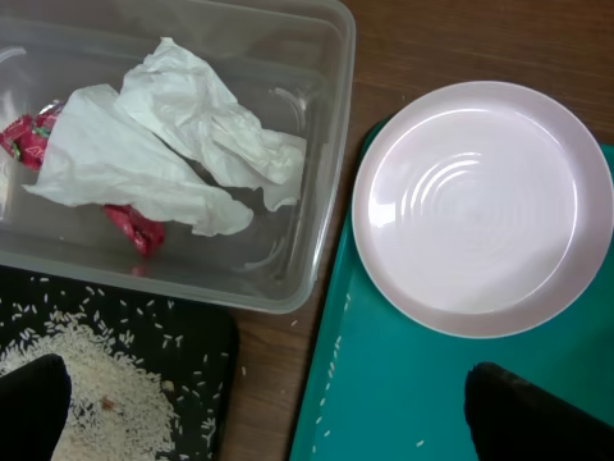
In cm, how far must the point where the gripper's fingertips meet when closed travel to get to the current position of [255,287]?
22.5

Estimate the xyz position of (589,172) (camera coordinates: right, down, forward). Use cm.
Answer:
(20.6, -4.3, 32.2)

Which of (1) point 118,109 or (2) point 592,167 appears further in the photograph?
(2) point 592,167

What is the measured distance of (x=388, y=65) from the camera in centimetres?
35.0

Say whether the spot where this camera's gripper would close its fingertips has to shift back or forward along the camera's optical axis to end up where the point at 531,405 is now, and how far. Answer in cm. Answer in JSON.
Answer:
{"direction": "back", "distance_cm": 1.8}

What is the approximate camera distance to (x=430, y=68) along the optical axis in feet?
1.15

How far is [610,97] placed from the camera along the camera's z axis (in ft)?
1.17

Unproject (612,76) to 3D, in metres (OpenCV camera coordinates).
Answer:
(0.246, -0.125, 0.358)

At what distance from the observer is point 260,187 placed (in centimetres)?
32.9

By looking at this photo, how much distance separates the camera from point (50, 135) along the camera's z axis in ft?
0.94

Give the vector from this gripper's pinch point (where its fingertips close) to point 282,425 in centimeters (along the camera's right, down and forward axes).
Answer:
(-1.1, 12.0, 23.1)

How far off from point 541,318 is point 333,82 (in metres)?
0.23

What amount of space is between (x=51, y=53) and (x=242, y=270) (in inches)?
9.62

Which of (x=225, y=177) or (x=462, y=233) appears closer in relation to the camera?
(x=225, y=177)

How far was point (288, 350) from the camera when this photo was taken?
12.97 inches

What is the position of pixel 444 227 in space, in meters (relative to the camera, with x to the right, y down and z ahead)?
(0.106, -0.003, 0.334)

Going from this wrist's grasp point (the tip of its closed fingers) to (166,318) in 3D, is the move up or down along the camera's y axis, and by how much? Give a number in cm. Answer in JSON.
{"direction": "down", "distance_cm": 3.6}

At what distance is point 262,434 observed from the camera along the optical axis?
1.063 feet

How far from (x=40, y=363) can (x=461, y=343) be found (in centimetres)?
31.2

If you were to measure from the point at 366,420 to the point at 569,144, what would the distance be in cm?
25.8

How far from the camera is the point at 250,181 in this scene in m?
0.30

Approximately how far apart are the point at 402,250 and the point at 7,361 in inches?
12.92

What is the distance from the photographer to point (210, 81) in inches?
12.44

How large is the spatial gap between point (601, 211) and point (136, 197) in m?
0.34

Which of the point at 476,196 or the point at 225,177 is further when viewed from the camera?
the point at 476,196
